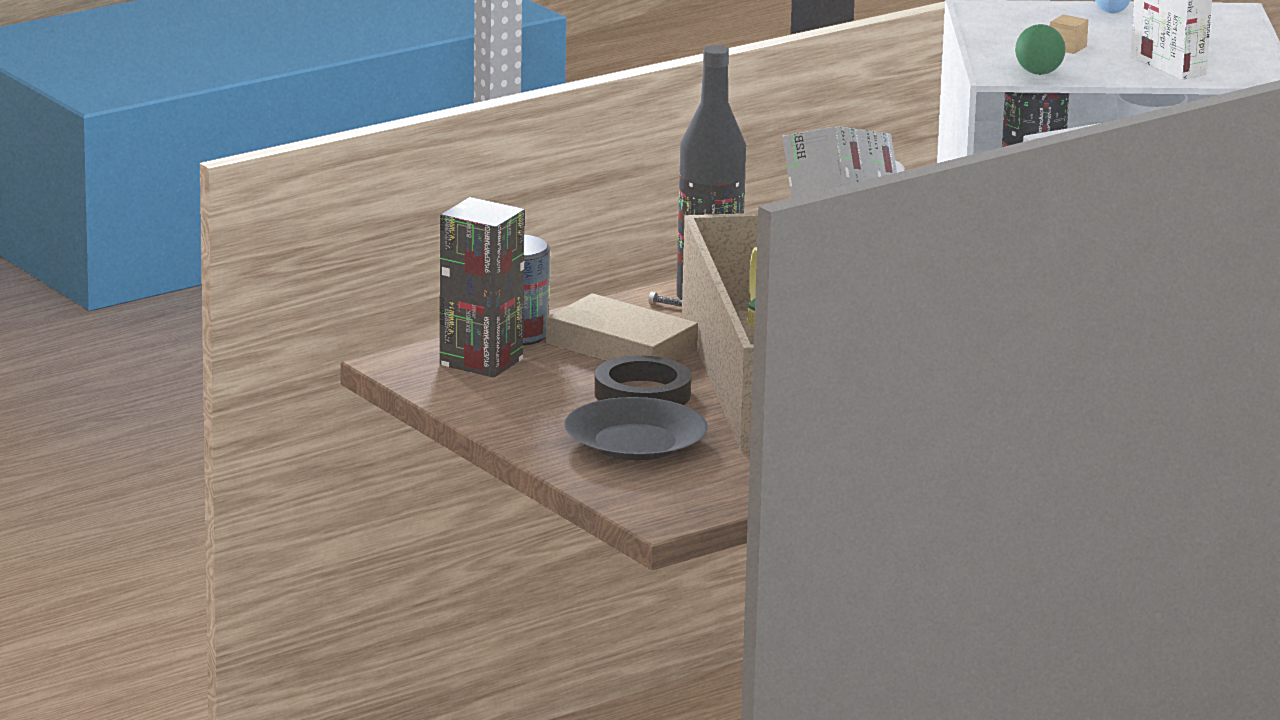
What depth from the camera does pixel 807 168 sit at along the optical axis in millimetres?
5089

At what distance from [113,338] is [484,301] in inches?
80.25

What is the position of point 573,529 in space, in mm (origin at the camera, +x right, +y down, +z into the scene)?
(-84, 213, 5879)

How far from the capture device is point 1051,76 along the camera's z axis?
5.250m

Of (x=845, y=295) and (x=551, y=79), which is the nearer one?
(x=845, y=295)

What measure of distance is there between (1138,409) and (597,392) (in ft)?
2.047

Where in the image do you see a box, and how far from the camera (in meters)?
(619,330), 5.245 meters

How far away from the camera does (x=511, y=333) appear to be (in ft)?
17.097

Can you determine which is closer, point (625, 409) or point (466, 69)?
point (625, 409)

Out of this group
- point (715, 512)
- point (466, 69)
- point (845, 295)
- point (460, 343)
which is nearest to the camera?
point (845, 295)

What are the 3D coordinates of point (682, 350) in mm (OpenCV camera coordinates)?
(48, -11, 5258)

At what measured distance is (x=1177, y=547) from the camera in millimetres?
4994

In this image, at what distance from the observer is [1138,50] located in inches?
208.83

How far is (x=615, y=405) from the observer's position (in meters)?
5.090

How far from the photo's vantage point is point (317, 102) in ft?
24.052

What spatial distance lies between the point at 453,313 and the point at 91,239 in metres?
2.068

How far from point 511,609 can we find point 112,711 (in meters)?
0.537

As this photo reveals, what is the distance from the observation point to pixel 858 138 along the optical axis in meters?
5.153

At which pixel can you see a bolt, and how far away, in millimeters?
(664, 300), 5400 millimeters
